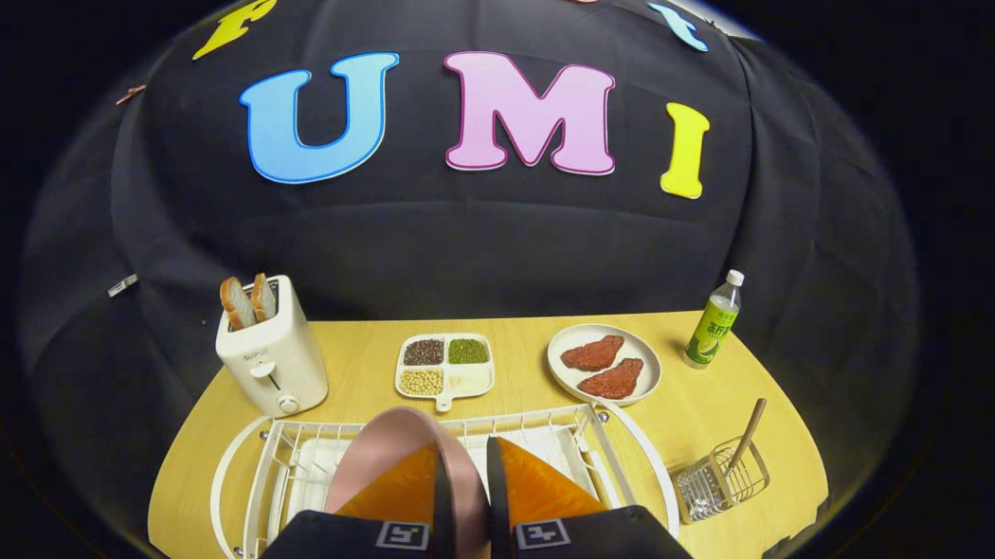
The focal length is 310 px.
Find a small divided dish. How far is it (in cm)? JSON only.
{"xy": [442, 381], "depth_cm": 46.6}
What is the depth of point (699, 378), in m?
0.44
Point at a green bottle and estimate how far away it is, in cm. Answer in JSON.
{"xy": [724, 302], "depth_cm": 39.0}
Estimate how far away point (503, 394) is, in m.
0.46
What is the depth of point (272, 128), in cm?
37.7
